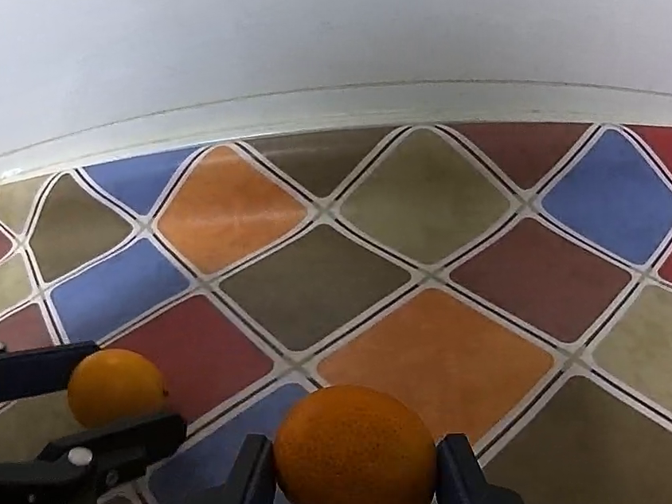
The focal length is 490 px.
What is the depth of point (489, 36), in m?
0.24
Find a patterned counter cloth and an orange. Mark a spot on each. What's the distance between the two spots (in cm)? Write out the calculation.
Patterned counter cloth: at (588, 300), depth ≈ 20.4 cm
Orange: at (354, 458), depth ≈ 10.3 cm
Difference across the image ≈ 11.1 cm
Depth difference = 20.4 - 10.3 = 10.1 cm
Total distance = √(difference across the image² + depth difference²) = √(11.1² + 10.1²) = 15.0 cm
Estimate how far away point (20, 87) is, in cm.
24.6
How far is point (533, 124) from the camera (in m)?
0.24
